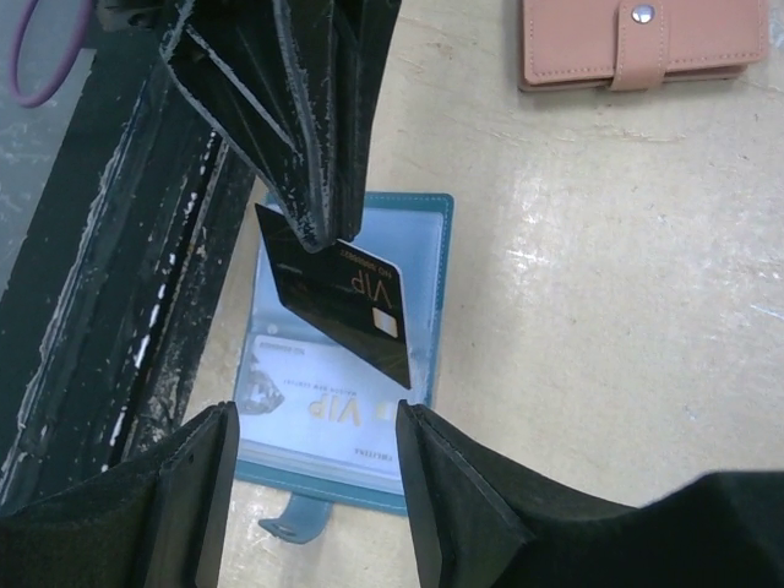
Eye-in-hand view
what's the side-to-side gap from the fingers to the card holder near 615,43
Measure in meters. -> right 0.147 m
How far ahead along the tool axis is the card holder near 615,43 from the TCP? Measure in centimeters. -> 18.8 cm
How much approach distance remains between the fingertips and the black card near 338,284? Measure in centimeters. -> 6.4 cm
